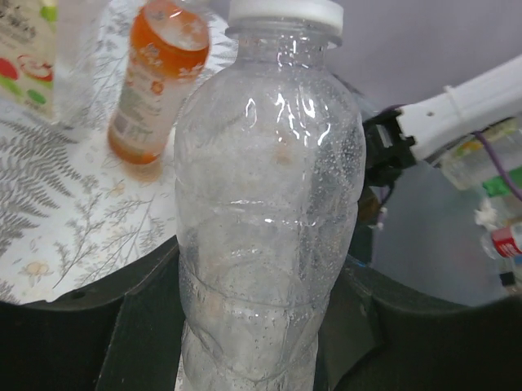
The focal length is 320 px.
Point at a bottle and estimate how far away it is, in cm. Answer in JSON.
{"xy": [271, 150], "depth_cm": 7.6}
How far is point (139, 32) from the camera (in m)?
0.238
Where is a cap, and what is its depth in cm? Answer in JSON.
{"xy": [327, 12], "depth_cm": 7.6}
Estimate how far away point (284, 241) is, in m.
0.081
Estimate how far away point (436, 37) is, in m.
0.592
